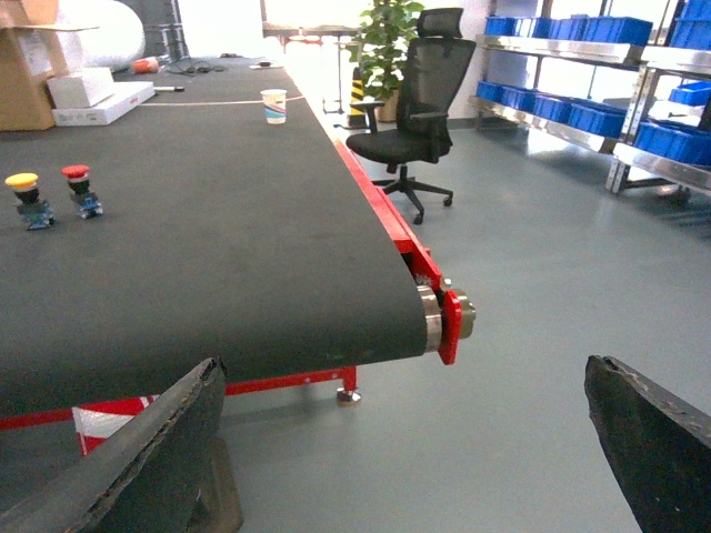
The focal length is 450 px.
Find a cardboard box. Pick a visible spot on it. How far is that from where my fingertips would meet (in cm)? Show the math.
Where the fingertips would meet: pixel (402, 378), depth ≈ 10.1 cm
Cardboard box: pixel (84, 88), depth ≈ 124.8 cm
Ahead = object depth - fingertip depth = 124.8 - 10.1 = 114.7 cm
Right of the fingertips ≈ -78.5 cm
Down from the fingertips ≈ -55.4 cm
Total distance = sqrt(ahead^2 + right^2 + down^2) = sqrt(114.7^2 + (-78.5)^2 + (-55.4)^2) = 149.6 cm
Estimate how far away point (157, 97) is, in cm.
169.5
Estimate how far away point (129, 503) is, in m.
0.066
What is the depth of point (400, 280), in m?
0.568
